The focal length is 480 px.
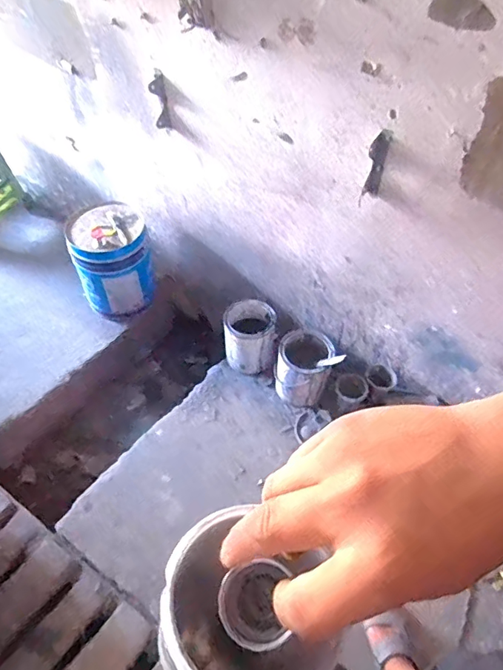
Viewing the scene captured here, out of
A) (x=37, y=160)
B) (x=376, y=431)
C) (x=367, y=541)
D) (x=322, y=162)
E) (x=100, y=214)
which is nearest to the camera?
(x=367, y=541)

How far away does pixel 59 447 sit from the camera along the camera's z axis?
177.4 cm

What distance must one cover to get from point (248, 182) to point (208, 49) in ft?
1.19

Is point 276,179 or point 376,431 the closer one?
point 376,431

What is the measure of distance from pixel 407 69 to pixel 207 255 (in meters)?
1.01

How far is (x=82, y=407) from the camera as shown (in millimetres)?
1874

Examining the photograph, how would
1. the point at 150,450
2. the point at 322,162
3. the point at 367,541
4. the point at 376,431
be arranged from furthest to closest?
the point at 150,450, the point at 322,162, the point at 376,431, the point at 367,541

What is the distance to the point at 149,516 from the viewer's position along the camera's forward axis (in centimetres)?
139.3

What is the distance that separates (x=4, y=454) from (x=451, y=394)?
1.50m

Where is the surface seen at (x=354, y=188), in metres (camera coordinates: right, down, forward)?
(0.260, -0.370, 1.215)

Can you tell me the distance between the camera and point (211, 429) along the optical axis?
1562mm

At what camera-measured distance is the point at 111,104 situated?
5.138 feet

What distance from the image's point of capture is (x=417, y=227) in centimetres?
119.1

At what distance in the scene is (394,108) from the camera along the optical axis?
1.02m

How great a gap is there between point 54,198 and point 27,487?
4.296 ft

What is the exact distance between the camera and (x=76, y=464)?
179.4 cm

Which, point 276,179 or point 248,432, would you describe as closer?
point 276,179

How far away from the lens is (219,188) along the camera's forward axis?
153.7 centimetres

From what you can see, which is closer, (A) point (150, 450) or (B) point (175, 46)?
(B) point (175, 46)

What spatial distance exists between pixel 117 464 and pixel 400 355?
952 millimetres

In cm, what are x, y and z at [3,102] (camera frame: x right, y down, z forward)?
(-101.2, -95.0, 196.6)

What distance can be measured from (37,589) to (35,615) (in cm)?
6.1

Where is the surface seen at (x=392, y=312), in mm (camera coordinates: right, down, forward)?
(426, -69, 1454)
